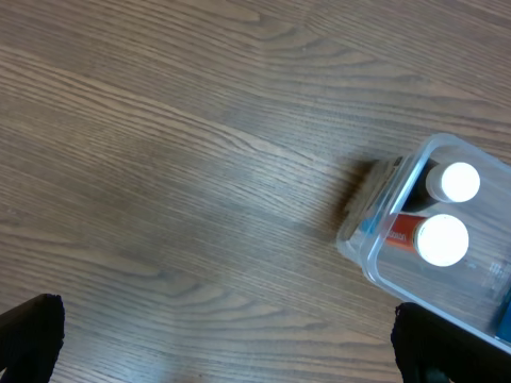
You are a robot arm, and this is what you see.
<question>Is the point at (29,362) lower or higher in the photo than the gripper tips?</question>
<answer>lower</answer>
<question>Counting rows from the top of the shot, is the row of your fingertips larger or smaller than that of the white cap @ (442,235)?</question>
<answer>larger</answer>
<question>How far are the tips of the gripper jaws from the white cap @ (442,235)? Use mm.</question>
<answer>approximately 191 mm</answer>
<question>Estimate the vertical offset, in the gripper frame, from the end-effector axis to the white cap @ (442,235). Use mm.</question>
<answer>52 mm down</answer>
